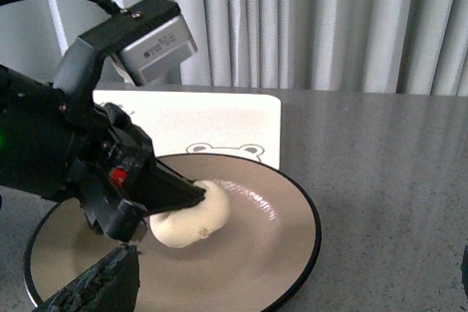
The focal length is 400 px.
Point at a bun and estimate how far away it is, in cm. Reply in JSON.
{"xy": [194, 217], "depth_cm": 30.0}
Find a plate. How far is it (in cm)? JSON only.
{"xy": [239, 283], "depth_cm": 29.0}
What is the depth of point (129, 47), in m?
0.204
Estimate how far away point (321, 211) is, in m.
0.401
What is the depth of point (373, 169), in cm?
47.4
